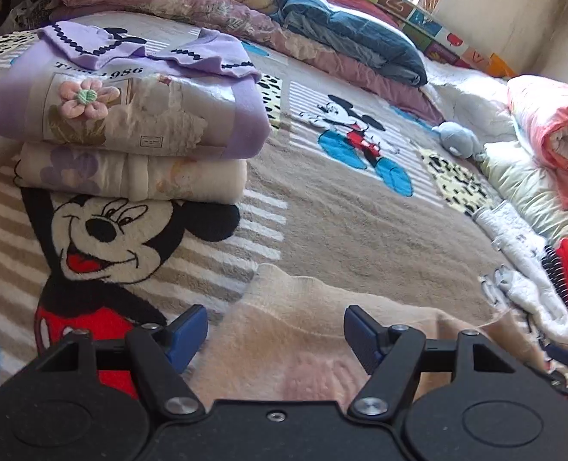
**How far does the point at 412,96 lie from the point of view of this shot?
a) 11 inches
b) 20 inches
c) 39 inches**
c) 39 inches

**Is it the case that the point at 155,383 is closer to the camera than the point at 105,122?
a) No
b) Yes**
b) Yes

**Need the closer of the point at 91,132 and the point at 460,69 to the camera.
a) the point at 91,132
b) the point at 460,69**
a) the point at 91,132

**Now find how far the point at 170,114 is from the point at 91,132.
a) 1 inch
b) 2 inches**
b) 2 inches

**Measure how far the point at 460,69 and the point at 412,96 are from each other.
a) 10 inches
b) 86 inches
c) 21 inches
d) 42 inches**
c) 21 inches

**Find the real distance, not the image one, between the point at 155,383 and the point at 421,89.
a) 19 inches
b) 30 inches
c) 47 inches
d) 74 inches**
c) 47 inches

**Tell me how far into the scene the point at 421,89 sits, measured from the camera.
a) 39 inches
b) 69 inches**
a) 39 inches

**What distance is the point at 170,114 from the camera at?
a) 8 inches
b) 17 inches**
a) 8 inches

